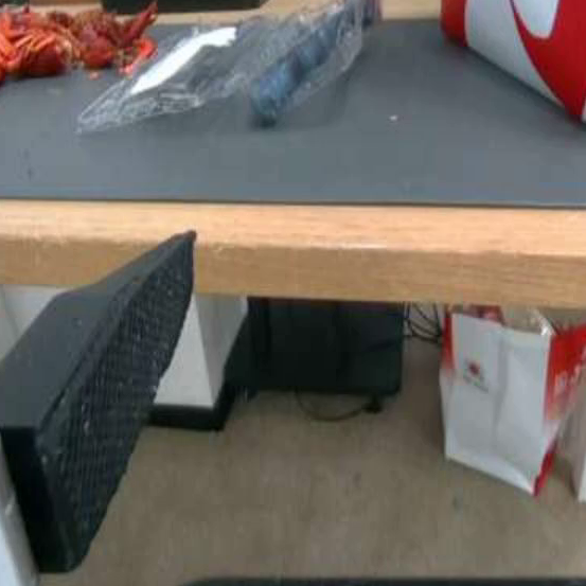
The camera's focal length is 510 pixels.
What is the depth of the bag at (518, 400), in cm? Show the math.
True span ≈ 26.1 cm
Endpoints: (441, 388), (570, 408)
Span in the image = √((570 - 441)² + (408 - 388)²) = 131 px
Depth = focal length · true span / span in the image = 510 · 26.1 / 131 = 101.6 cm
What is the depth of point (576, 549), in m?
1.013
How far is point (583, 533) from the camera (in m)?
1.033
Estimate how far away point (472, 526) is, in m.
1.058
